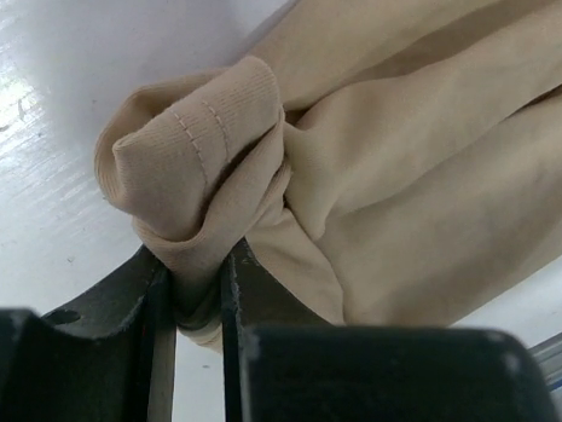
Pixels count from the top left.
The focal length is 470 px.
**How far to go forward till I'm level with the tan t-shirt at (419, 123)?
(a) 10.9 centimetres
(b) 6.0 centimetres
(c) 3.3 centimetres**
(c)

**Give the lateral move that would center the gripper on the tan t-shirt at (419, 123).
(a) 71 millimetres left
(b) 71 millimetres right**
(b)

